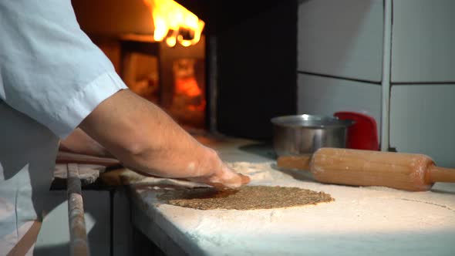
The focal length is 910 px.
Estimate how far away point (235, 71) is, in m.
2.594
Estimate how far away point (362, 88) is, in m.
2.101
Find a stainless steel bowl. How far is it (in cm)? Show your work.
Position in the image: (308, 133)
Opposite edges: (273, 136), (353, 122)
Apparent size = sqrt((353 - 273)**2 + (136 - 122)**2) = 81 px
Actual size ~ 18.1 cm
Distance from the camera = focal length * actual size / apparent size = 910 * 18.1 / 81 = 203.3 cm
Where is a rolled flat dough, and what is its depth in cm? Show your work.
Position in the image: (244, 198)
Opposite edges: (158, 198), (332, 198)
Apparent size = 332 - 158 = 174 px
Actual size ~ 32.9 cm
Distance from the camera = focal length * actual size / apparent size = 910 * 32.9 / 174 = 172.1 cm
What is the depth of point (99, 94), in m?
1.357
